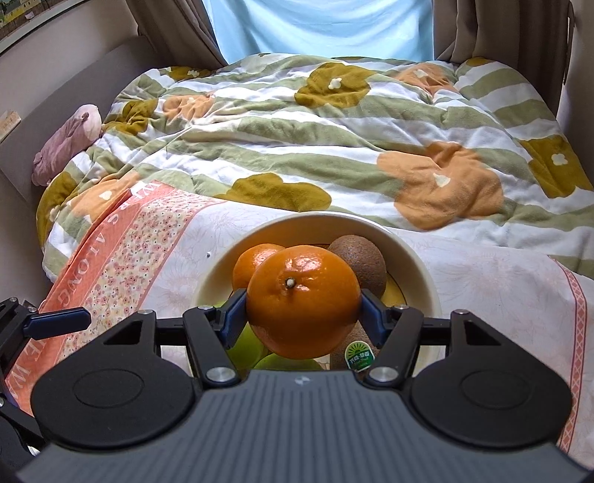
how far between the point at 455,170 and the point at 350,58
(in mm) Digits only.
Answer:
785
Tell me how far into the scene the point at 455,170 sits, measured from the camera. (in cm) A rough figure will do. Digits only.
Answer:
52
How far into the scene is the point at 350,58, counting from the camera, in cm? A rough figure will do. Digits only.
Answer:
101
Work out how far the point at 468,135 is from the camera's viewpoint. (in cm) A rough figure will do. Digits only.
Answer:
56
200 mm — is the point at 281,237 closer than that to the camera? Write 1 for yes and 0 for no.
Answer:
0
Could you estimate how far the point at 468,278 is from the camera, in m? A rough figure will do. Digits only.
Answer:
0.22
